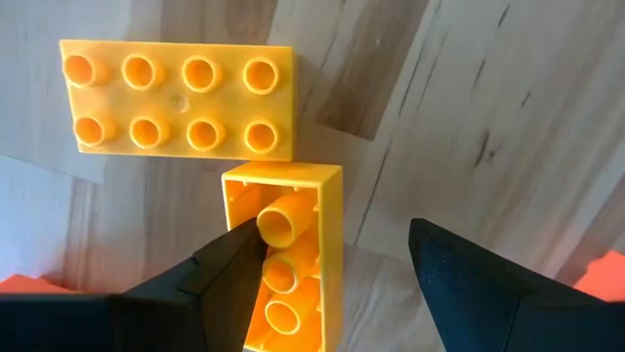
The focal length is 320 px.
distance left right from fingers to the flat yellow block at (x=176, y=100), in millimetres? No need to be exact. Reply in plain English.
It comes to 48 millimetres to the left.
